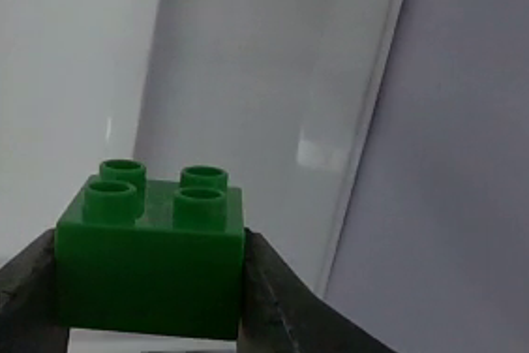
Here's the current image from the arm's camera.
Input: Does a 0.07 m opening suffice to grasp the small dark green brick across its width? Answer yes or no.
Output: yes
